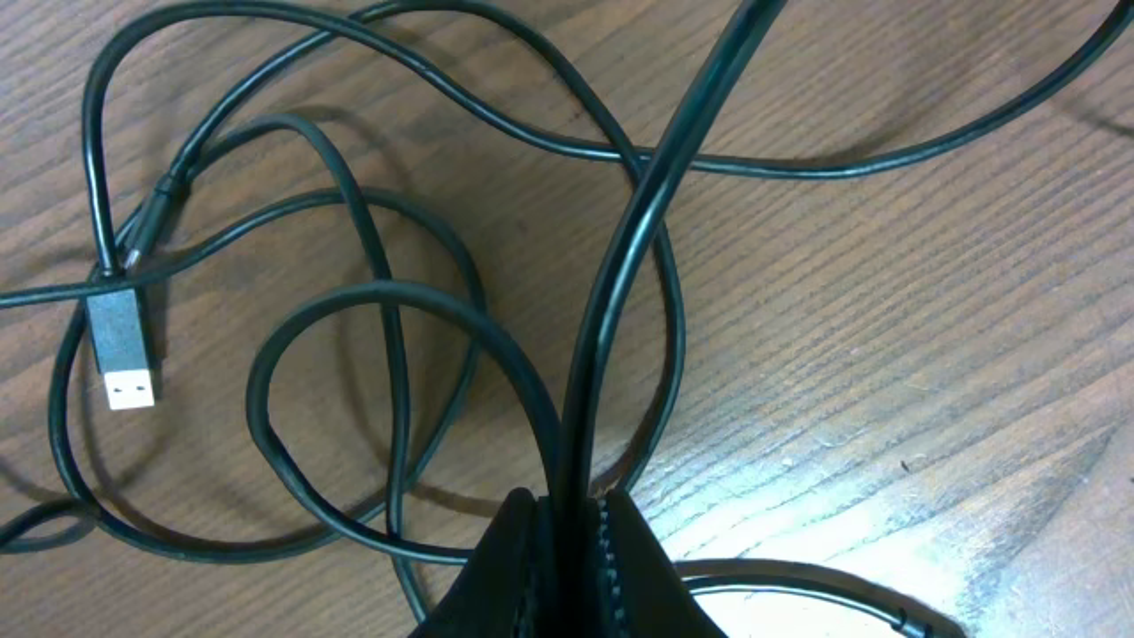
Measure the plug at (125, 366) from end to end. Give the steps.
True span: about 3.8 cm
Edges: (111, 292), (134, 408)
Span in pixels = sqrt((134 - 111)^2 + (408 - 292)^2) = 118 px
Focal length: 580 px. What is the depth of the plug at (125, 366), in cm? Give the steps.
Distance = focal length * true span / span in pixels = 580 * 3.8 / 118 = 18.7 cm
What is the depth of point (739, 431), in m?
0.171
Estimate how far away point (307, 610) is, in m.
0.180
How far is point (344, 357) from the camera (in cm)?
18.4
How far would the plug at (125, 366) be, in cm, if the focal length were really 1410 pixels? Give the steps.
Distance = focal length * true span / span in pixels = 1410 * 3.8 / 118 = 45.4 cm
